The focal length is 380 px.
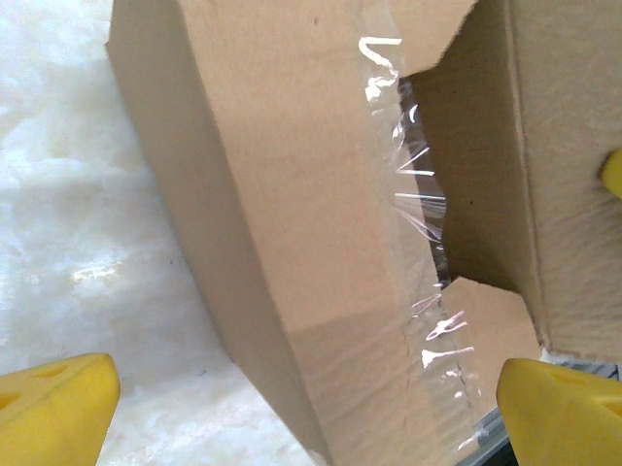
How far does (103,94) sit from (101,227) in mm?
89

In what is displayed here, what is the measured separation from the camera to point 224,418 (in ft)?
0.945

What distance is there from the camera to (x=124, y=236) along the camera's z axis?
0.256 m

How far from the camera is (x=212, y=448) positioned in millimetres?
282

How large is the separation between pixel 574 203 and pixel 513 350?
0.263 ft

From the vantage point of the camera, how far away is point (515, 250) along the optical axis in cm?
21.0

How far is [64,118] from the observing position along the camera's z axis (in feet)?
0.786

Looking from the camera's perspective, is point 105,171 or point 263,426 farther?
point 263,426

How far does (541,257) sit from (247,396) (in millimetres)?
228

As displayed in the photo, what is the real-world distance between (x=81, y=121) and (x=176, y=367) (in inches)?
6.99

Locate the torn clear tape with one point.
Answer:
[413,204]

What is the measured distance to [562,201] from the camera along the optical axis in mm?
183

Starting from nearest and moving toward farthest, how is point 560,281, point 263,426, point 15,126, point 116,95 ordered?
1. point 560,281
2. point 15,126
3. point 116,95
4. point 263,426

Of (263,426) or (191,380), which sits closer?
(191,380)

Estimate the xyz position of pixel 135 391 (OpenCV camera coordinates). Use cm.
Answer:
(-11.4, 10.5, 25.5)

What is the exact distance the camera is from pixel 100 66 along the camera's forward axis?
0.252 m

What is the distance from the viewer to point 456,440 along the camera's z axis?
0.161 metres

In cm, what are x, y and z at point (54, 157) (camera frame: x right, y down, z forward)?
(-15.6, -4.9, 23.6)
